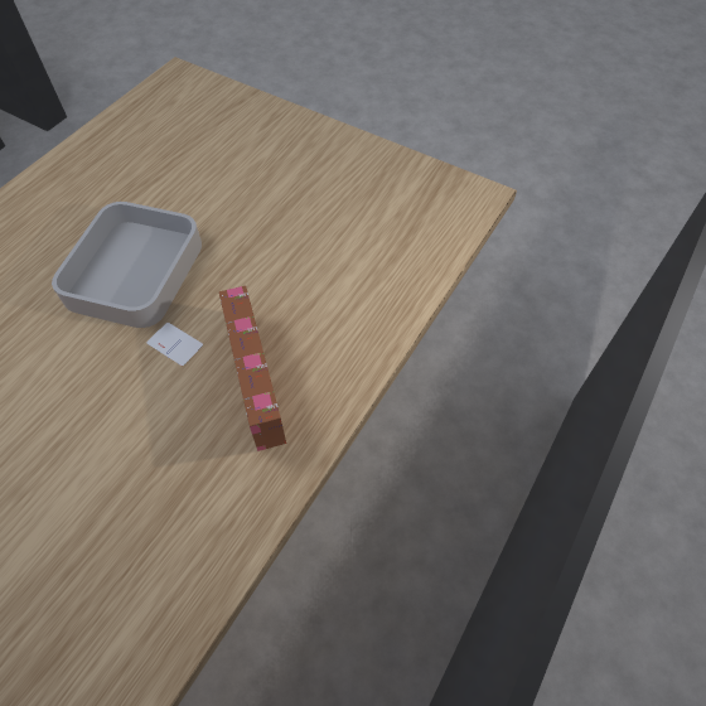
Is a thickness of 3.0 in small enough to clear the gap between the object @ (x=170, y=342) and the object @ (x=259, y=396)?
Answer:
No.
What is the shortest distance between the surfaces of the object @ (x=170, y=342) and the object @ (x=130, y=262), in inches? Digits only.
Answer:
0.5
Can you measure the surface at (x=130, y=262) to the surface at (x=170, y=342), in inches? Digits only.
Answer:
8.2
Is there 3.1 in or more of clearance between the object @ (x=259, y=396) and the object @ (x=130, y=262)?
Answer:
Yes.
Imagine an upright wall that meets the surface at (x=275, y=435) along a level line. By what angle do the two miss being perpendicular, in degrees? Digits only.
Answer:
90
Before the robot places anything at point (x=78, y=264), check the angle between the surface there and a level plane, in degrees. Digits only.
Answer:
89
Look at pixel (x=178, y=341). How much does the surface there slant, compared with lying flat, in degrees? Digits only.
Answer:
0
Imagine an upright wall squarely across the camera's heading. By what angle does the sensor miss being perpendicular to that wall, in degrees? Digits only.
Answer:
33
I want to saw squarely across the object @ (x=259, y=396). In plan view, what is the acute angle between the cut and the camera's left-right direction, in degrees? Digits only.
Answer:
16
